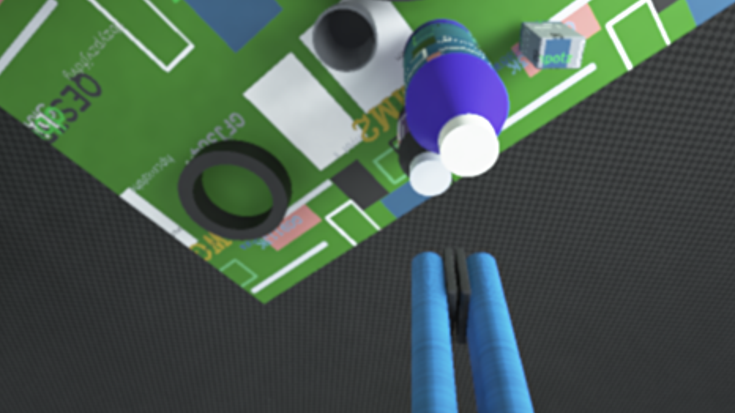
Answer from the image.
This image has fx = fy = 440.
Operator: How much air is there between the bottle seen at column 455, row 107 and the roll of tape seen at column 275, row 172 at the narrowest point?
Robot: 6.0 in
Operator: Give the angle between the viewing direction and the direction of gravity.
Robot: 35 degrees
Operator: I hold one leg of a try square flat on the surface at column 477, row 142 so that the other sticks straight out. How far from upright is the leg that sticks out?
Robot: 0 degrees
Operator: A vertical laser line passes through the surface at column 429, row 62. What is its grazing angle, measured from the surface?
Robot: 1 degree
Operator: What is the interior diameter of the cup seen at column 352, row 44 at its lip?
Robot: 1.7 in
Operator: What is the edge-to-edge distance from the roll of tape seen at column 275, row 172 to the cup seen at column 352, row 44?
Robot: 4.8 in
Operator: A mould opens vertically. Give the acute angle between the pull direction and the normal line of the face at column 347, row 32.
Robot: 0 degrees
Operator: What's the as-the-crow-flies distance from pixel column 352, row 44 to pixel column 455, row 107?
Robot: 6.5 in
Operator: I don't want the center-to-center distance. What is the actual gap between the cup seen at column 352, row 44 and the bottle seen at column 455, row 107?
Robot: 0.9 in
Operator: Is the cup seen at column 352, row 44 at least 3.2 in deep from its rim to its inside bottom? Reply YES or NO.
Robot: NO
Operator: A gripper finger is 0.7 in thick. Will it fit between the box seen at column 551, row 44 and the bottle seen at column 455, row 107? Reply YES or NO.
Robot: YES
